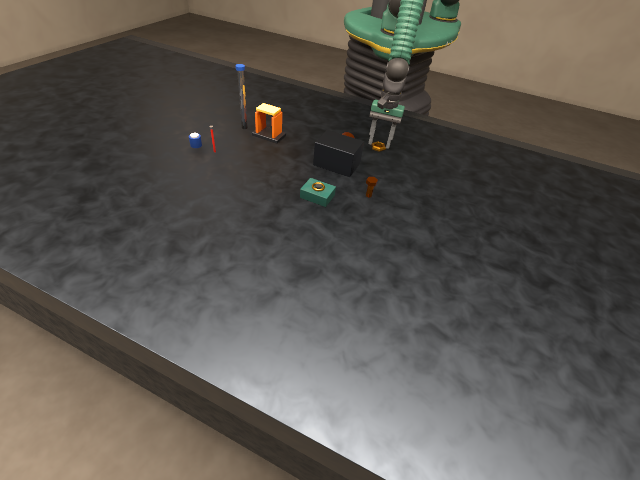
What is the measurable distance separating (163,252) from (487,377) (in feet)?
2.649

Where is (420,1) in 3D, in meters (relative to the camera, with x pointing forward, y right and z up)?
(1.074, 0.301, 0.715)

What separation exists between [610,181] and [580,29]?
337.8 centimetres

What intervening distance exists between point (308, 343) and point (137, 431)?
41.33 inches

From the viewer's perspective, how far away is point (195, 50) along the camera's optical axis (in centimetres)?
429.6

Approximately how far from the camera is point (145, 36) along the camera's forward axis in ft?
14.763

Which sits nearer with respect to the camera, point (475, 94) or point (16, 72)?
point (16, 72)

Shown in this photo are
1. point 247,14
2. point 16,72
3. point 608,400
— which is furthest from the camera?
point 247,14

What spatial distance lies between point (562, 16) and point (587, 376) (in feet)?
14.033

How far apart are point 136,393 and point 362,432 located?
1.209 meters

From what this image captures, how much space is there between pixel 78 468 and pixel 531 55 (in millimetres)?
5029

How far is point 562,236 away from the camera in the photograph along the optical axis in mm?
1085

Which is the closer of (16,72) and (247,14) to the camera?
(16,72)

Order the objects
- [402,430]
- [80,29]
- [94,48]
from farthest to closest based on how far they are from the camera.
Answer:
[80,29] > [94,48] > [402,430]

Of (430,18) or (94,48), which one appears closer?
(430,18)

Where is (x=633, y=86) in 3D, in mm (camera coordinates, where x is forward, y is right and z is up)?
(3729, 3263, 1598)

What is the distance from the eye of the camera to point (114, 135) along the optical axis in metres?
1.281

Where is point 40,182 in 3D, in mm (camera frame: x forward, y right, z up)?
(1068, -833, 171)

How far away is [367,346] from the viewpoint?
2.537 ft

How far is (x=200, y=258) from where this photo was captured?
0.910m

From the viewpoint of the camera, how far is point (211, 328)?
77.4 cm

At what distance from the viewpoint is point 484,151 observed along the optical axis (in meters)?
1.413

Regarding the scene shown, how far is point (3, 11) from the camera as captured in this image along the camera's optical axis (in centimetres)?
340.9
